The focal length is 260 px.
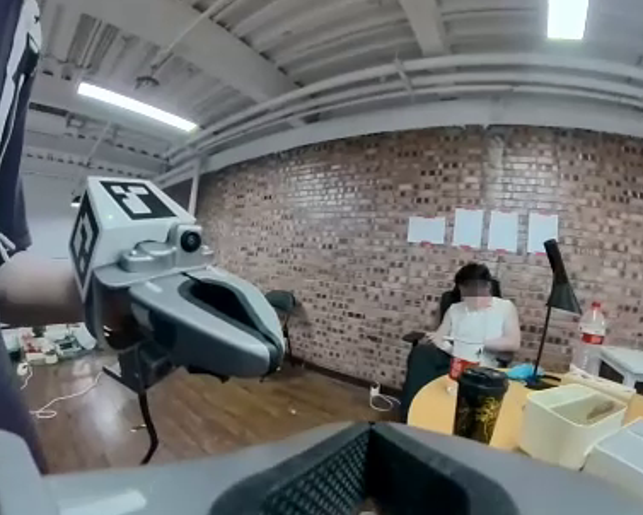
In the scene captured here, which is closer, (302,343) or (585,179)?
(585,179)

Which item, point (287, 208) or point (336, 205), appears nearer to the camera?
point (336, 205)

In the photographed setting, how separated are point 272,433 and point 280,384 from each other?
27.02 inches

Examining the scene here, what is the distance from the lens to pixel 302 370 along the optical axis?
2.427m

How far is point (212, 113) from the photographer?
3.199 metres

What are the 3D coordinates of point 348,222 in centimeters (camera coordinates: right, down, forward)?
(24.1, -31.9, 233.5)

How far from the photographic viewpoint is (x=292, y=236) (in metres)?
2.724

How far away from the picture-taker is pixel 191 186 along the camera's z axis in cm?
384.5

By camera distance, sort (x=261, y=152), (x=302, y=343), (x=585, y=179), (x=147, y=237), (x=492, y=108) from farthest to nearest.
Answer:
(x=261, y=152), (x=302, y=343), (x=492, y=108), (x=585, y=179), (x=147, y=237)

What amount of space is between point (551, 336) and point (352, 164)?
7.139ft

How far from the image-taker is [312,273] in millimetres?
2533

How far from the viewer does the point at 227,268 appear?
334.8cm

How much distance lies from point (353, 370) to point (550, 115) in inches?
106.36

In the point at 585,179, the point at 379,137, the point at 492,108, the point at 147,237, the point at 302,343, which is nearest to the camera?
the point at 147,237

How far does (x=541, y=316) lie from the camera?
4.371 feet

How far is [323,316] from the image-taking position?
7.974ft

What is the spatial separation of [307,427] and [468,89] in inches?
104.20

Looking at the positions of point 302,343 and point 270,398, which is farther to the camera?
point 302,343

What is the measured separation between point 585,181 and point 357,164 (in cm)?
186.7

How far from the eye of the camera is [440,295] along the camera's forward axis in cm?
179.7

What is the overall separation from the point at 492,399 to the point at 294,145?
9.640 feet

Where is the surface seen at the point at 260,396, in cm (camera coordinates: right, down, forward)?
(-52.7, 108.9, 189.3)

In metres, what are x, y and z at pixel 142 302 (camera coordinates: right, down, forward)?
(-0.110, 0.024, 0.146)
